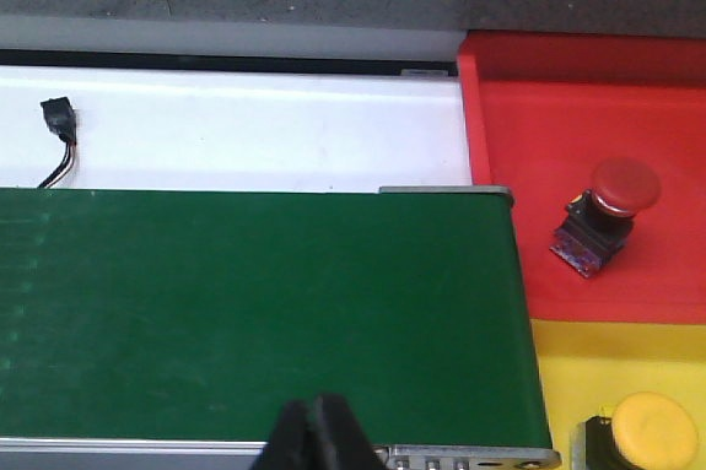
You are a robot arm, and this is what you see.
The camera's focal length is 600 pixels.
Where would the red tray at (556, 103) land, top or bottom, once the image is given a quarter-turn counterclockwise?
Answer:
top
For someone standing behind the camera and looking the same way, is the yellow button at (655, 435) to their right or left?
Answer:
right
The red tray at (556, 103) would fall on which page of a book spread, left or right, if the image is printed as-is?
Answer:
right
